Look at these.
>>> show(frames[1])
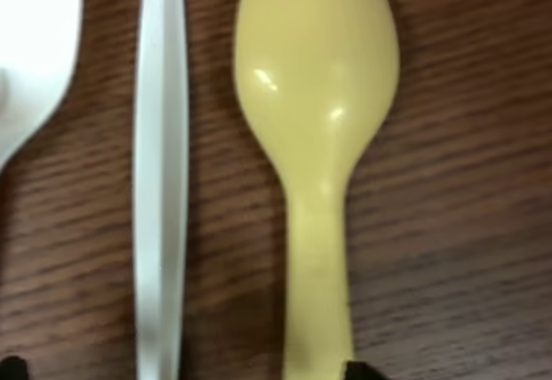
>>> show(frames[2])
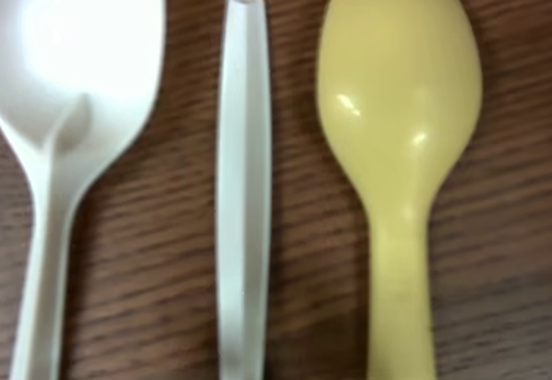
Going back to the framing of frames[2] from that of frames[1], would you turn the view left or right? left
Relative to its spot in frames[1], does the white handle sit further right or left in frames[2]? right
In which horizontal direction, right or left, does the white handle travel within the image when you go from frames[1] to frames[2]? right
